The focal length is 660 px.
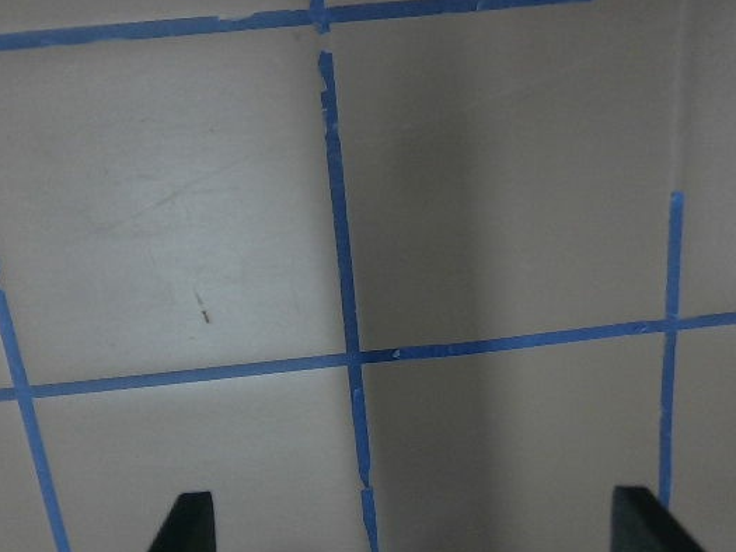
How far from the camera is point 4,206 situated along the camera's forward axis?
1.440 feet

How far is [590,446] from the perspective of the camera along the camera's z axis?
0.538 metres

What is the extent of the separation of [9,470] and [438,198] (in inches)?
15.31

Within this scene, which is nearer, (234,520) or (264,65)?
(264,65)

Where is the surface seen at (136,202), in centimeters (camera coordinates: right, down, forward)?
(-15.7, -5.0, 44.4)

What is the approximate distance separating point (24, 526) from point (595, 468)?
1.527 feet

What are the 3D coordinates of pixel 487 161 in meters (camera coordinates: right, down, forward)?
(0.082, -0.079, 0.452)

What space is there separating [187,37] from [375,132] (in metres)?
0.134

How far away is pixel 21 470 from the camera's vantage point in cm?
50.8

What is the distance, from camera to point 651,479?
1.814 ft

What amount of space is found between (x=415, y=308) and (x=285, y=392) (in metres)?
0.119

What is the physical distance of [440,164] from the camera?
450mm

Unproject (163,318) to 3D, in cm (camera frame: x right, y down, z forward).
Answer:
(-14.8, 3.1, 47.5)

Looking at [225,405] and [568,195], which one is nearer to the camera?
[568,195]

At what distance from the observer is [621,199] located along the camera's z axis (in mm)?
469

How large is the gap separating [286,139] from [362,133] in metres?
0.051

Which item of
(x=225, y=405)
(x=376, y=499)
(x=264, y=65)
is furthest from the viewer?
(x=376, y=499)

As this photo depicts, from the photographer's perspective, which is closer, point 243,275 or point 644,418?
point 243,275

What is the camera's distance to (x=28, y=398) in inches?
19.24

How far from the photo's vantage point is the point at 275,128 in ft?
1.423

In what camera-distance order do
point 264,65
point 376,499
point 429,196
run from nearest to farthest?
point 264,65
point 429,196
point 376,499

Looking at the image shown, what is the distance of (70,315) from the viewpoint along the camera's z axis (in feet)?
1.539

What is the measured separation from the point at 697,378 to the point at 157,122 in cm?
45.1
